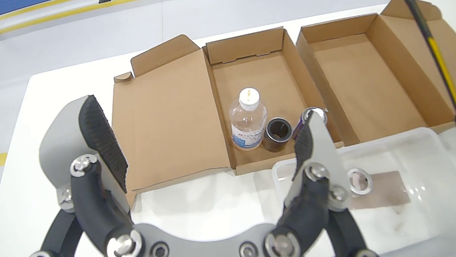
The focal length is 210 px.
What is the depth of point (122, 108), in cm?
53.7
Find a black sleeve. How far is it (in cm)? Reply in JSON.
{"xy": [276, 134], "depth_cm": 42.4}
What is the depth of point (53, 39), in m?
1.99
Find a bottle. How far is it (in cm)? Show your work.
Position in the image: (246, 121)
Opposite edges: (230, 120), (266, 116)
Size in pixels = sqrt((266 - 230)**2 + (120 - 116)**2) = 36 px
Real size ~ 6.3 cm
Distance = focal length * real size / size in pixels = 210 * 6.3 / 36 = 36.8 cm
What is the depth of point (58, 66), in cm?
180.2
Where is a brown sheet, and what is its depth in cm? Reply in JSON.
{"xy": [383, 189], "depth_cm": 39.3}
